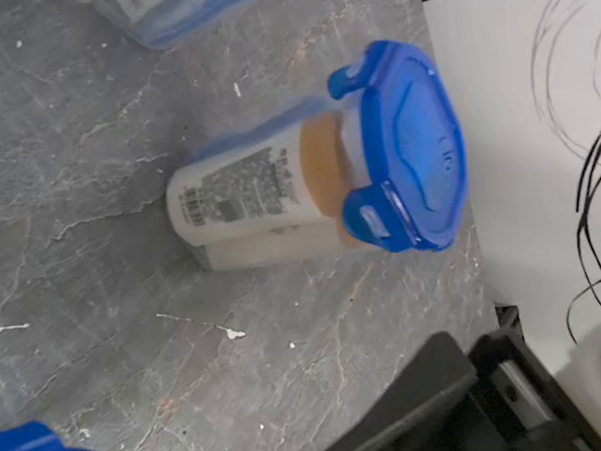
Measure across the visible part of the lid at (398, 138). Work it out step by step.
Physical size ≈ 8.3 cm
Opposite edges: (388, 41), (410, 246)
Size in pixels = √((410 − 388)² + (246 − 41)²) = 206 px
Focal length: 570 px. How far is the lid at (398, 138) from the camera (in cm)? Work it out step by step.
Distance = focal length × physical size / size in pixels = 570 × 8.3 / 206 = 23.0 cm
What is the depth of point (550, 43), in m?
0.61
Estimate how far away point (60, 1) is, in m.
0.28
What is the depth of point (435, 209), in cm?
25.7
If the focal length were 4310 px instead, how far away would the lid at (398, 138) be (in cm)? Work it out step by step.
Distance = focal length × physical size / size in pixels = 4310 × 8.3 / 206 = 173.7 cm
